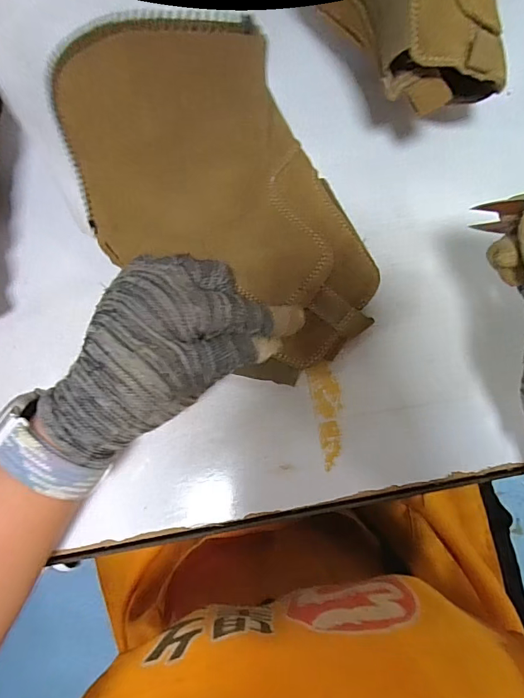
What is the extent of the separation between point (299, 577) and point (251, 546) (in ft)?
0.17

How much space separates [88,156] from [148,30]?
91mm

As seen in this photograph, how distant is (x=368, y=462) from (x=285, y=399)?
0.07 meters

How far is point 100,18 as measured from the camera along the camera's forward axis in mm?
201

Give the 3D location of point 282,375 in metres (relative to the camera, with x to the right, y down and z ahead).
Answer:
(0.014, 0.018, 0.291)

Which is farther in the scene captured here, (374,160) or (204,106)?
(374,160)

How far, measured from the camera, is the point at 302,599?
0.911ft

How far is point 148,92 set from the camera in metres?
0.22

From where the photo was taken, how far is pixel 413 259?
32.2 centimetres

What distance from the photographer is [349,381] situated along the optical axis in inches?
12.14

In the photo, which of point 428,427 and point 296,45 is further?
point 296,45

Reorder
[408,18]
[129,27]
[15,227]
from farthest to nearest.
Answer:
[15,227] > [408,18] > [129,27]

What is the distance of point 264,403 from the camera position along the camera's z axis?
0.996 feet

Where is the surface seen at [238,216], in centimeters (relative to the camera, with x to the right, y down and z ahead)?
(-1.4, -8.1, 26.8)

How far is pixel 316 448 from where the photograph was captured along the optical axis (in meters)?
0.30

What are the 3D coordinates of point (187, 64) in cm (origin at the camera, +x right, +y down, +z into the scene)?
(-3.6, -13.6, 20.8)

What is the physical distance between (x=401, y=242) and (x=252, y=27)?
175mm

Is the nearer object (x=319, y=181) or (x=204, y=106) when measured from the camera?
(x=204, y=106)

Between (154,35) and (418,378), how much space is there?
251 millimetres

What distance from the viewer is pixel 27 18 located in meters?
0.21

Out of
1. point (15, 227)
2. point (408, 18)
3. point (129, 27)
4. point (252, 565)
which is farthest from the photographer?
point (252, 565)

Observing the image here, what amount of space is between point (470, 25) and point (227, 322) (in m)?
0.23

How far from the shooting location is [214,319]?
0.24 m
